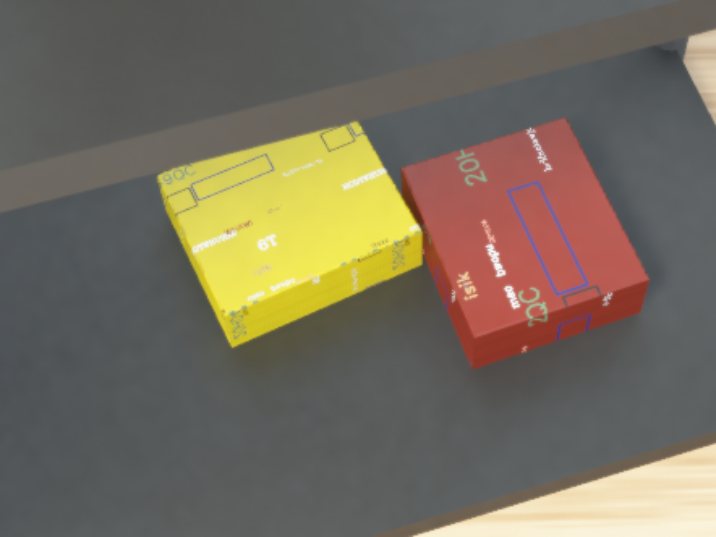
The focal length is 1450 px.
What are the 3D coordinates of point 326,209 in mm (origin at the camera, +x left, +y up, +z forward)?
(12, 23, 572)

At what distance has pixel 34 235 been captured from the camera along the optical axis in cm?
60.4

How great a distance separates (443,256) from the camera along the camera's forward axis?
558 mm

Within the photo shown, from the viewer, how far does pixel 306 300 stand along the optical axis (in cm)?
57.0

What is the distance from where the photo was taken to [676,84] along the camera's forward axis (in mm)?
629

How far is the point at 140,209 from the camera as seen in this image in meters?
0.608

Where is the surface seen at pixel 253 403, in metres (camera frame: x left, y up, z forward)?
(0.040, -0.052, 0.563)

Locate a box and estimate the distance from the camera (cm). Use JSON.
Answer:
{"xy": [290, 227], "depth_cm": 56.8}

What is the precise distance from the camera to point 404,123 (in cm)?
62.5

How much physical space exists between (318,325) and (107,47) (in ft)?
0.941

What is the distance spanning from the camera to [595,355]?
0.567 m

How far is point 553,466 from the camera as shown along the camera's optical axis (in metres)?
0.546
